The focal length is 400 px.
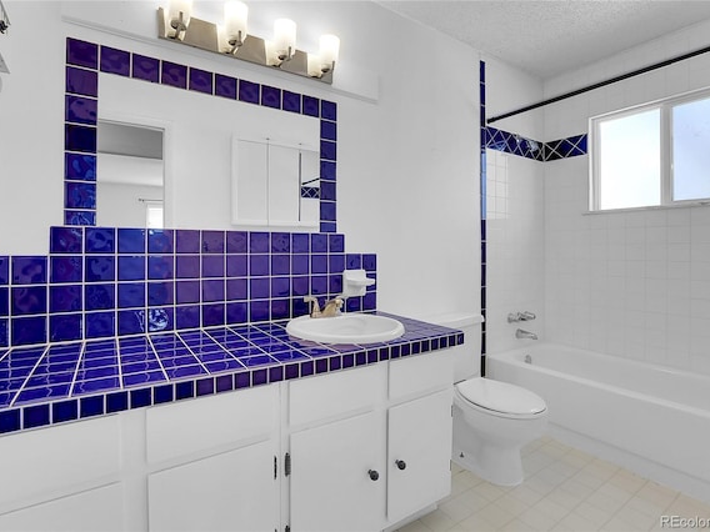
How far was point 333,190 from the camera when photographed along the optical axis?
1.97 meters

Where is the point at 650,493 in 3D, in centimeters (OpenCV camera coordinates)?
(141, 109, 195)

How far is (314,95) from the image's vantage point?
1.90 meters

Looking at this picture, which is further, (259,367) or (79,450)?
(259,367)

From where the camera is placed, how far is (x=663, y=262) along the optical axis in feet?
8.39

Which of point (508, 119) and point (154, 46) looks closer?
point (154, 46)

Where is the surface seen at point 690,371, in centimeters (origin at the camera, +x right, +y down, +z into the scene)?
(201, 63, 245)

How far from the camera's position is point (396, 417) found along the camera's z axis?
1.49m

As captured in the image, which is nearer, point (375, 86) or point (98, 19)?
point (98, 19)

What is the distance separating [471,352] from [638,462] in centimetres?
96

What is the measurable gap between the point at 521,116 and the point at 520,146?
0.22 metres

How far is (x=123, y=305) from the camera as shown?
145cm

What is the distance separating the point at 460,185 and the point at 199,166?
1.60 m

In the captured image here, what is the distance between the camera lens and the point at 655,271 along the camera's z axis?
102 inches

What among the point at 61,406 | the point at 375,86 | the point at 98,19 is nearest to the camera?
the point at 61,406

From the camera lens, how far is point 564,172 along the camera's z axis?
3.00m

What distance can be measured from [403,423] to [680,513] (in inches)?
54.7

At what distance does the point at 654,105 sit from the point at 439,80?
1.44 metres

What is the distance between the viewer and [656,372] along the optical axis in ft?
8.34

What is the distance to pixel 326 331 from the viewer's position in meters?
1.71

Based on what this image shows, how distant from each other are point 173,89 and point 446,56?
166 centimetres

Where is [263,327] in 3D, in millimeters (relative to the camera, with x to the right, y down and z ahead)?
(-392, 263, 1673)

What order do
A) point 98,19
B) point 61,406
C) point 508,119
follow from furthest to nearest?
point 508,119 > point 98,19 > point 61,406
